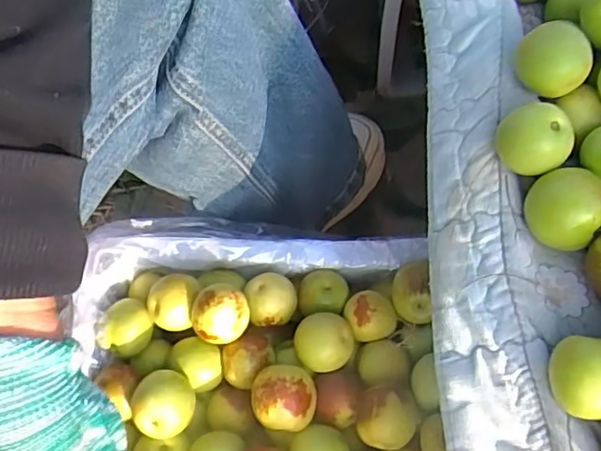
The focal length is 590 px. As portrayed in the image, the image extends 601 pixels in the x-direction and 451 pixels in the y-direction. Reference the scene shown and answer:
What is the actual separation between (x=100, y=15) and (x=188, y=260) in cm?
20.7

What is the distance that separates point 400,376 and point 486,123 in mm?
179

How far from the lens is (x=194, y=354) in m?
0.401

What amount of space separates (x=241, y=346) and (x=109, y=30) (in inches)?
8.65

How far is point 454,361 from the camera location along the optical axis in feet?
0.951

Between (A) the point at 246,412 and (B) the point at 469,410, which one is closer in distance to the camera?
(B) the point at 469,410

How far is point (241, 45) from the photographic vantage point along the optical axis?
34.9 centimetres

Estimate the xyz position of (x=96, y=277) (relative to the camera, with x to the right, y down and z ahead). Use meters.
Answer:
(-0.142, 0.037, 0.414)

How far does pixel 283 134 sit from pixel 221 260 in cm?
11.2

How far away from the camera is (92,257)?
418 millimetres

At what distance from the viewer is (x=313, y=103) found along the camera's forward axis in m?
0.450

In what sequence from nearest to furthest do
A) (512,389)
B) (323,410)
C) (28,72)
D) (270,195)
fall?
(28,72) → (512,389) → (323,410) → (270,195)

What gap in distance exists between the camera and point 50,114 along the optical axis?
0.205 metres

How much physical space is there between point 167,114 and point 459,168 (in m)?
0.159

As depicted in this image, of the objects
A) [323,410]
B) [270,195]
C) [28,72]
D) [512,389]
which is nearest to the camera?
[28,72]

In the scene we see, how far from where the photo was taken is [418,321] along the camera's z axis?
0.408 meters

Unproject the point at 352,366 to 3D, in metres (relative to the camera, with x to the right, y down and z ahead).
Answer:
(0.037, 0.100, 0.420)

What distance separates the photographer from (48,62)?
196mm

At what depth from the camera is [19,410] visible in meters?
0.196

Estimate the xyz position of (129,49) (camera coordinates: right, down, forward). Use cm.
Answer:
(-8.1, -8.4, 28.2)

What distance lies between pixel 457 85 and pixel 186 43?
5.76 inches

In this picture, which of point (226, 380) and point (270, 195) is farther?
point (270, 195)

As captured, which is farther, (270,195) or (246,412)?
(270,195)
